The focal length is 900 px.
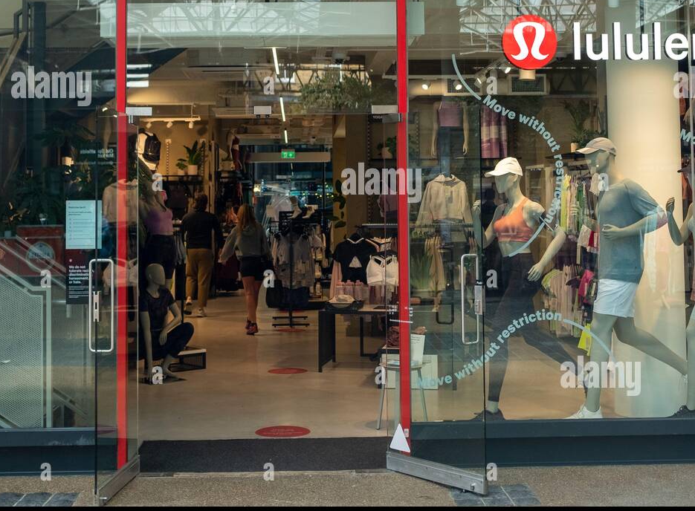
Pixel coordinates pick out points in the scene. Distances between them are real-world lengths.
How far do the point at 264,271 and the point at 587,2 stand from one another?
647cm

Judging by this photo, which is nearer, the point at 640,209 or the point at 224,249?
the point at 640,209

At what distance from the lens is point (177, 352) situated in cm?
836

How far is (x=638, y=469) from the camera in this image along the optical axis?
5.26 meters

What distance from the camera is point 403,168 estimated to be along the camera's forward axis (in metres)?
5.42

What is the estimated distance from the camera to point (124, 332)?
5.31 m

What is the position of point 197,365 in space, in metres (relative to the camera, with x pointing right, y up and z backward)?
(-1.43, -1.05, -8.74)

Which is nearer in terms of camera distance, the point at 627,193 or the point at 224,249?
the point at 627,193

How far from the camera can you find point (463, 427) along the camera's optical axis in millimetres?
5173

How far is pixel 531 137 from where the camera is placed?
212 inches

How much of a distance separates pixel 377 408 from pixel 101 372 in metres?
2.52

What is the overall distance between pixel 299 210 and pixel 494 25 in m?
8.79

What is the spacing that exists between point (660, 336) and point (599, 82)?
161cm

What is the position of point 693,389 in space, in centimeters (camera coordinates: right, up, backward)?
(212, -82, -551)

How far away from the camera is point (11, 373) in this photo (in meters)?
5.44

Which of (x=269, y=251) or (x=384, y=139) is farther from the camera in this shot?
(x=269, y=251)

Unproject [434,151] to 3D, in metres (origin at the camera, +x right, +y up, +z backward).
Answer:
(0.52, 0.63, -5.41)

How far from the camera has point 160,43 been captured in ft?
18.1

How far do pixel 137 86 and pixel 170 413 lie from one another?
261 cm

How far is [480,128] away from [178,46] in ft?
6.31

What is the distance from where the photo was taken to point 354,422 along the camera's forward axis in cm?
647
